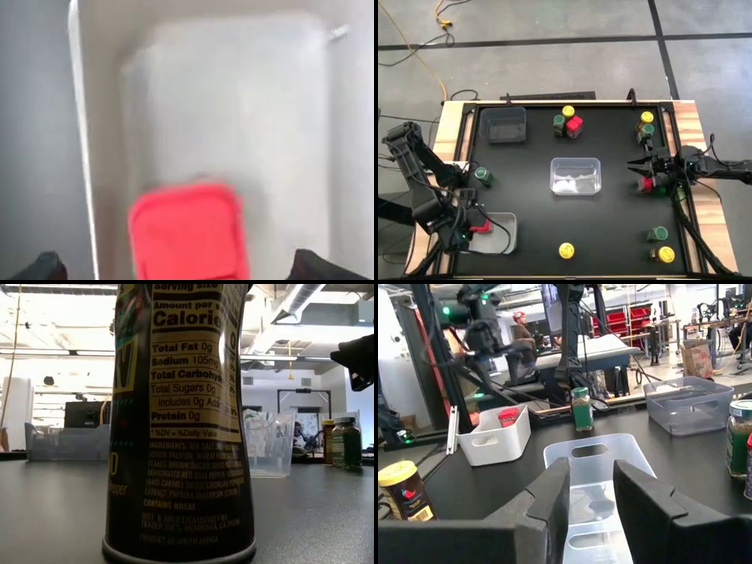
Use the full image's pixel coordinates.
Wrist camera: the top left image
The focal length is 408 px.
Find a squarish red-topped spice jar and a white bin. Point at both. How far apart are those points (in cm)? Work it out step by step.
Squarish red-topped spice jar: pixel (191, 260), depth ≈ 16.9 cm
White bin: pixel (110, 122), depth ≈ 24.0 cm
Difference across the image ≈ 8.1 cm
Depth difference = 24.0 − 16.9 = 7.1 cm
Straight-line distance = √(difference across the image² + depth difference²) = √(8.1² + 7.1²) = 10.8 cm
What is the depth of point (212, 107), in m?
0.246
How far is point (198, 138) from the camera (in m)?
0.249
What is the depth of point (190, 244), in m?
0.168
